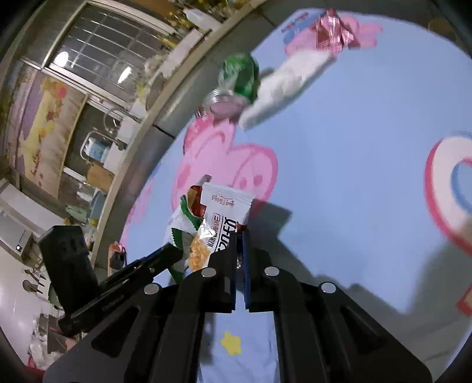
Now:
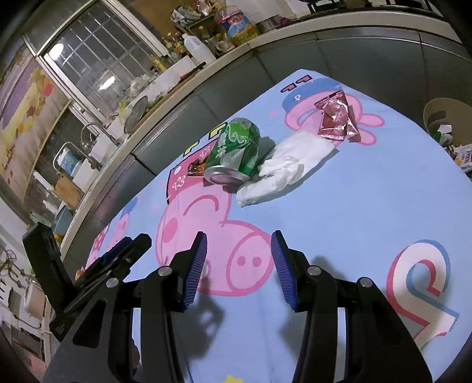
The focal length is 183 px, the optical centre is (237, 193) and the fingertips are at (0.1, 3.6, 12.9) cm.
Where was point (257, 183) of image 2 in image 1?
[255, 102]
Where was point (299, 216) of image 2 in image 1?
[301, 123]
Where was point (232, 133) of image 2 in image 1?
[228, 67]
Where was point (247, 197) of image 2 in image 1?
[247, 117]
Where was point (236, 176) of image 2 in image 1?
[235, 100]
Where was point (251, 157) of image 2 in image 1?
[248, 81]
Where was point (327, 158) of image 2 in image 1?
[326, 66]
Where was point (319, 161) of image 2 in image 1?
[316, 70]
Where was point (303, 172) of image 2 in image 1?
[301, 81]
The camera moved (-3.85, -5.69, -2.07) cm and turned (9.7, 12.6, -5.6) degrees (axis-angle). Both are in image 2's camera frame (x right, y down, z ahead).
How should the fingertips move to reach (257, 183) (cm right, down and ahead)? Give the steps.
Match in image 1: (255, 102)
Lens distortion: too large to triangulate
Depth ≈ 22.7 cm
Right of the camera = (x − centre x) × depth / focal length = (257 − 237) × 22.7 / 183 = 2.5 cm
Down from the camera = (y − centre y) × depth / focal length = (183 − 193) × 22.7 / 183 = -1.2 cm
Offset = (right, down, depth) − fingertips = (2.5, -1.2, 22.7) − (0.1, 3.6, 12.9) = (2.4, -4.8, 9.8) cm
Is that point where the fingertips would close? no
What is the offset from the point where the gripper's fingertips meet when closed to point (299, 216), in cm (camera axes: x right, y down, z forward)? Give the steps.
Match in image 1: (301, 123)
Lens distortion: too large to triangulate
Depth ≈ 18.6 cm
Right of the camera ≈ 6.6 cm
Down from the camera ≈ 2.5 cm
Offset = (right, down, depth) − fingertips = (6.6, 2.5, 18.6) − (0.1, 3.6, 12.9) = (6.5, -1.1, 5.7) cm
Is that point where the fingertips would close? no
